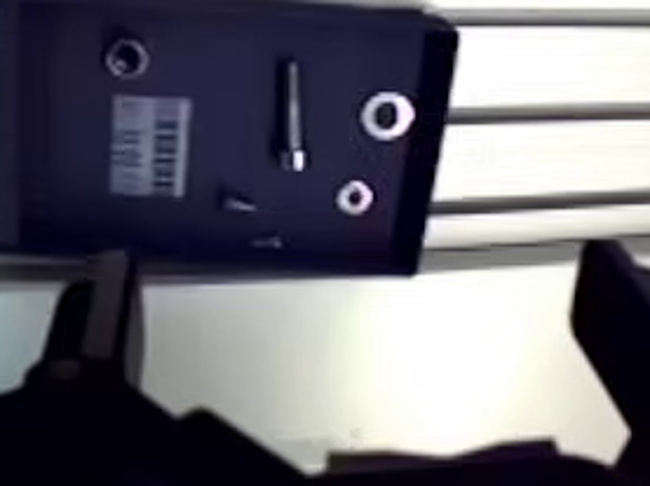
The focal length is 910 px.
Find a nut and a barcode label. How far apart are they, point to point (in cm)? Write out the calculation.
Nut: at (127, 57), depth ≈ 40.8 cm
Barcode label: at (151, 144), depth ≈ 42.8 cm
Gap in the image plane ≈ 4.0 cm
Depth gap = 42.8 - 40.8 = 2.0 cm
Total distance = √(gap in the image plane² + depth gap²) = √(4.0² + 2.0²) = 4.5 cm
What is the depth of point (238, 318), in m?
0.463
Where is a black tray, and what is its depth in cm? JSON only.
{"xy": [41, 66], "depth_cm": 41.3}
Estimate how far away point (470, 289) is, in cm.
46.1
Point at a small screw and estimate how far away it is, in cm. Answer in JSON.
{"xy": [235, 200], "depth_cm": 43.6}
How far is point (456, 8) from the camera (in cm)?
41.4
